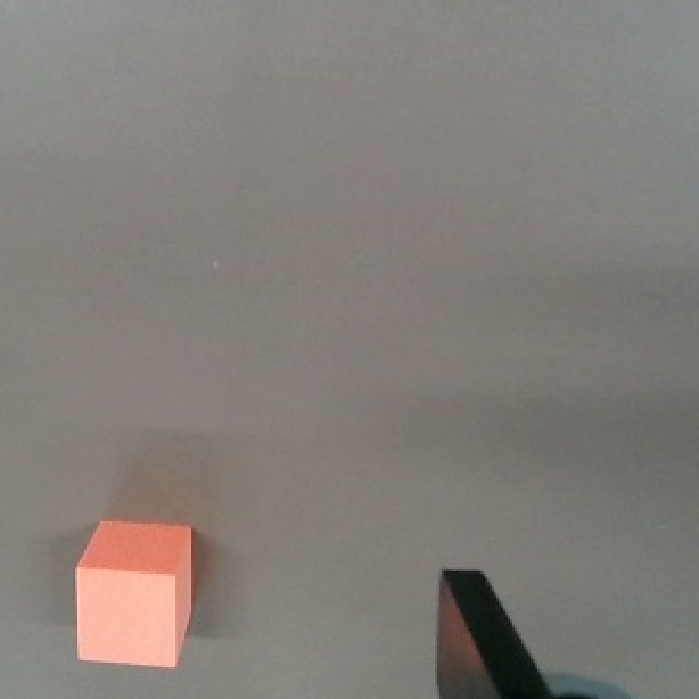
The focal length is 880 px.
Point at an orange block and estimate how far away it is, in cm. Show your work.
Location: (135, 570)
Edge pixels: (130, 663), (135, 522)
Span in pixels = sqrt((135 - 130)^2 + (663 - 522)^2) = 141 px
Real span: about 8.3 cm
Distance = focal length * real span / span in pixels = 880 * 8.3 / 141 = 51.8 cm
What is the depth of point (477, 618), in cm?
12.8
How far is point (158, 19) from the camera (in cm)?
49.9
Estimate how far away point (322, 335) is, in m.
0.532
